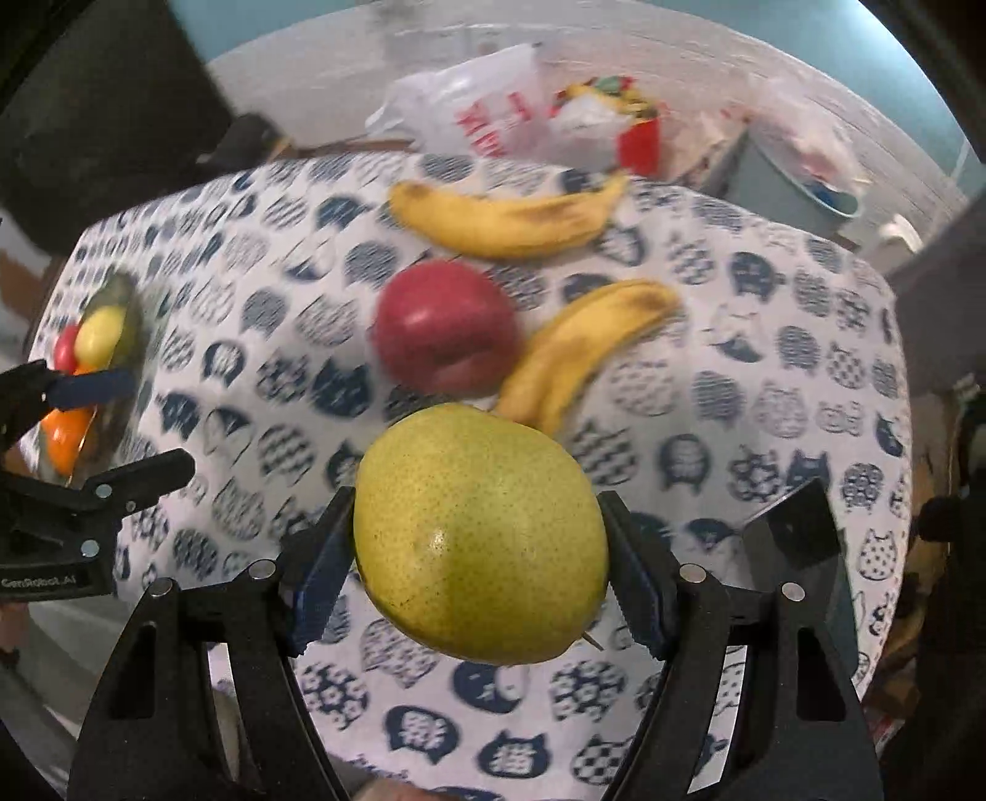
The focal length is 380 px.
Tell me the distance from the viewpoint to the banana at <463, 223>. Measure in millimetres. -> 203 millimetres
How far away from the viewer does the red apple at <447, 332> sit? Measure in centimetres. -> 17.0 centimetres
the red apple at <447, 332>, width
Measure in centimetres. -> 7.0 centimetres
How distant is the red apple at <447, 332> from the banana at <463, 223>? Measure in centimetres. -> 7.8 centimetres
